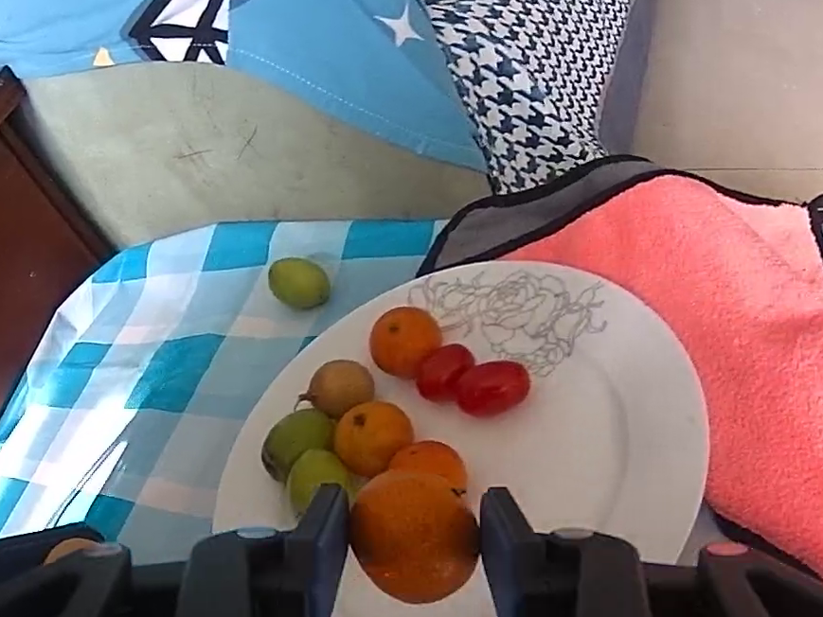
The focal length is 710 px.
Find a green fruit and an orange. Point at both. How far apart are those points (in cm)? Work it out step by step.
Green fruit: at (295, 283), depth ≈ 38.8 cm
Orange: at (406, 334), depth ≈ 29.9 cm
Difference across the image ≈ 6.8 cm
Depth difference = 38.8 − 29.9 = 8.9 cm
Straight-line distance = √(difference across the image² + depth difference²) = √(6.8² + 8.9²) = 11.2 cm
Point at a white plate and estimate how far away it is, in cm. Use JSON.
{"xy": [606, 445], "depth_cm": 24.8}
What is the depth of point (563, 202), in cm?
33.2
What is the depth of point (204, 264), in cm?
46.1
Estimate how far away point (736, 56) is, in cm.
95.0
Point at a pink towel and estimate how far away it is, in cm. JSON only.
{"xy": [806, 467], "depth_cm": 19.5}
